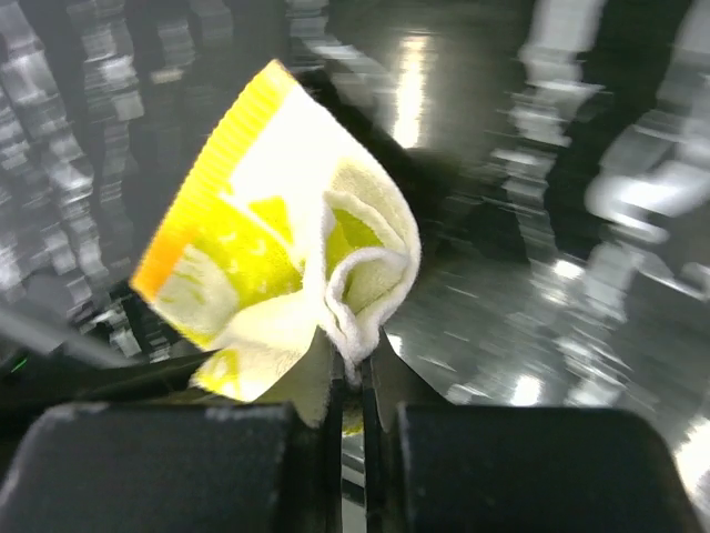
What depth would a depth sensor at the camera report for the spot at [537, 338], in centimeters? Roughly is fine. Answer in JSON.
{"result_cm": 17}
how far away is the spot at [121, 499] from the camera in this shot
(in centimeters) Roughly is fine. Answer in JSON.
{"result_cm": 3}
Depth of the spot at [536, 164] from the viewer, in centimeters? Roughly is fine. Answer in JSON.
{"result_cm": 14}
Distance of the spot at [651, 170] from the lens, in centimeters? Roughly is fine. Answer in JSON.
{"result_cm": 13}
Say the depth of the spot at [637, 199]. (in centimeters) Roughly is fine. Answer in JSON.
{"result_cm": 13}
Camera distance of the spot at [103, 47], in centimeters? Roughly is fine. Answer in JSON.
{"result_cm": 19}
how far between the spot at [651, 170] and the spot at [103, 47]
(in centimeters) Roughly is fine. Answer in JSON.
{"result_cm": 22}
